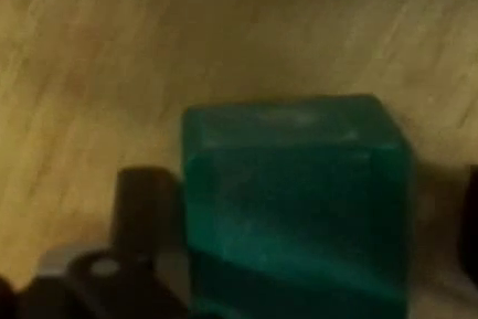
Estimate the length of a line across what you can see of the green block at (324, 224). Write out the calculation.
Real size ~ 4.0 cm
Edge pixels: (186, 233), (409, 220)
Size in the image = sqrt((409 - 186)**2 + (233 - 220)**2) = 223 px
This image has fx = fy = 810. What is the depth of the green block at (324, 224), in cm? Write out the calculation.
Distance = focal length * real size / size in the image = 810 * 4.0 / 223 = 14.5 cm
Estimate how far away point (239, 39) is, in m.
0.16
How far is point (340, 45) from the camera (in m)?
0.16
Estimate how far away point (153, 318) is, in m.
0.11
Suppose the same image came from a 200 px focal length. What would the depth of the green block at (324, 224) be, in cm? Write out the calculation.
Distance = focal length * real size / size in the image = 200 * 4.0 / 223 = 3.6 cm
